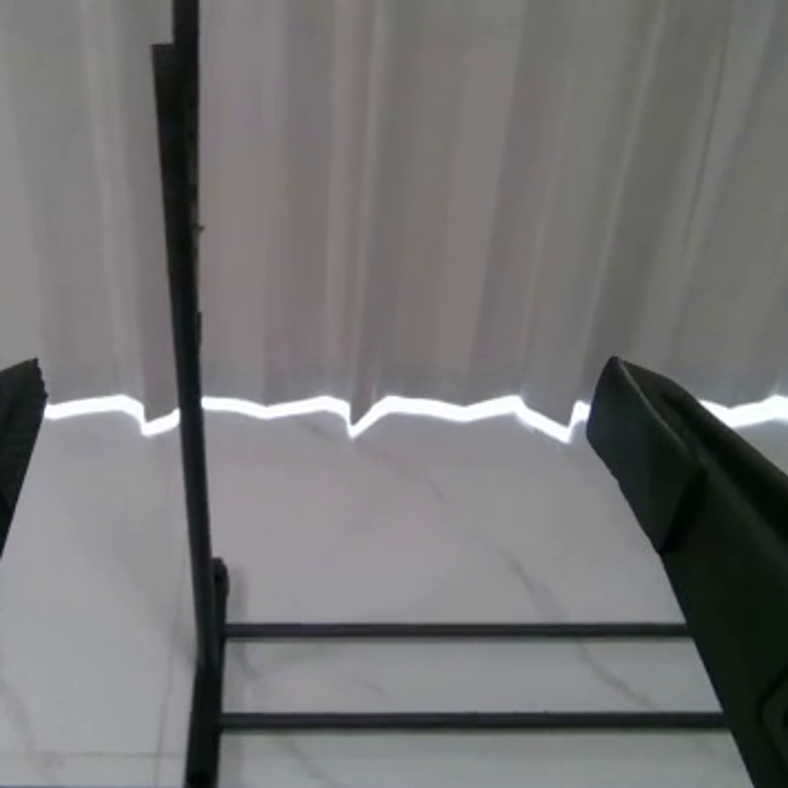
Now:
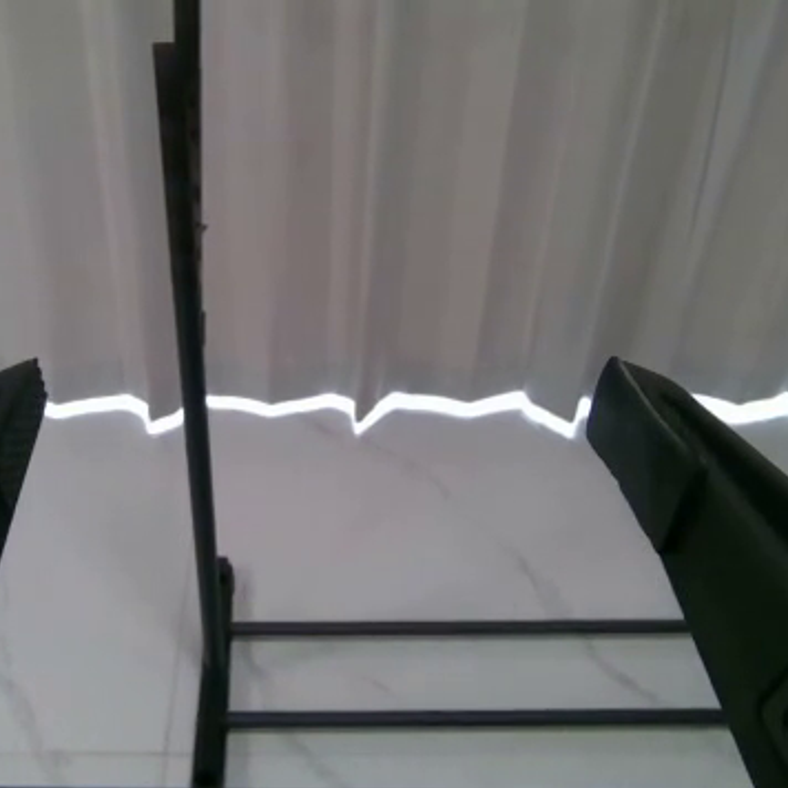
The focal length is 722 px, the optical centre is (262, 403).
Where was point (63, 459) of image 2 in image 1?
[60, 459]
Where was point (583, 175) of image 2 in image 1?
[578, 180]
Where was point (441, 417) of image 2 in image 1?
[437, 421]
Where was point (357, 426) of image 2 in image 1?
[352, 429]
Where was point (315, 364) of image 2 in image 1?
[310, 366]
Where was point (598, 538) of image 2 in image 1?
[592, 542]
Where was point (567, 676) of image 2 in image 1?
[561, 678]
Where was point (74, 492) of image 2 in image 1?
[69, 493]
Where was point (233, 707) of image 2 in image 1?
[227, 708]
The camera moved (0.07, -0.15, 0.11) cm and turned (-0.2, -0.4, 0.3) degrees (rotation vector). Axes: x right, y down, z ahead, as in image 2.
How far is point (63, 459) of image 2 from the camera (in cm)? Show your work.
Same point in image 1: (60, 459)
Lens distortion: small
With the camera's turn undone = (60, 459) rotated by (0.2, 0.4, -0.3) degrees = (66, 457)
Disparity in x = 66 - 63 = 3 px, too small to triangulate
Estimated depth ~ 133.3 cm
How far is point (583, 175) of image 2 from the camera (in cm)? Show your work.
Same point in image 1: (578, 180)
Lens distortion: small
With the camera's turn undone = (578, 180) rotated by (0.2, 0.4, -0.3) degrees = (583, 175)
Disparity in x = 583 - 583 = 0 px, too small to triangulate
Estimated depth ~ 127.7 cm
